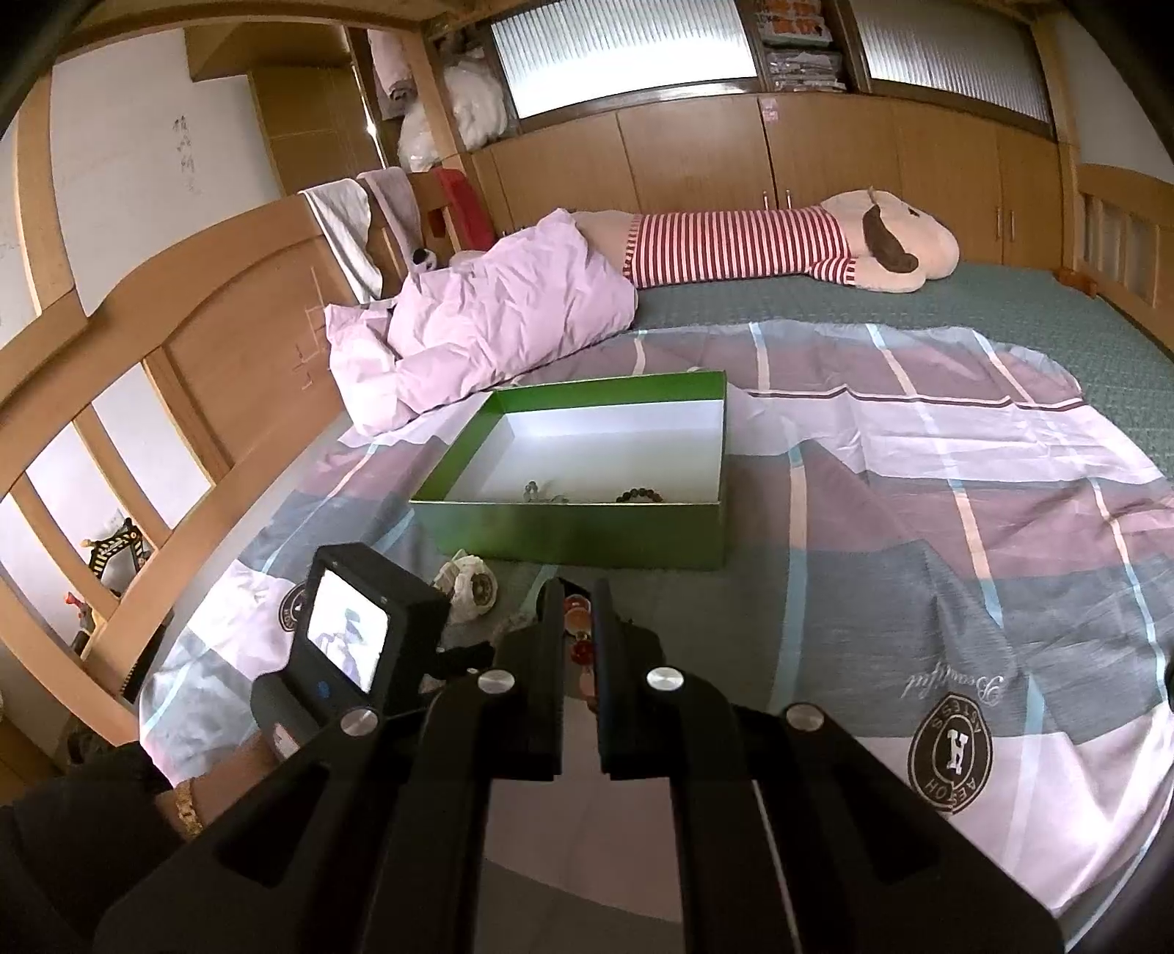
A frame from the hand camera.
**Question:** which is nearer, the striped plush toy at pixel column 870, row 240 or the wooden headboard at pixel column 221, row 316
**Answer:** The wooden headboard.

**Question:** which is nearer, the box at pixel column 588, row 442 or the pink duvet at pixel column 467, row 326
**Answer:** The box.

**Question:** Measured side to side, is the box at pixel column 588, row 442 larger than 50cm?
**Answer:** No.

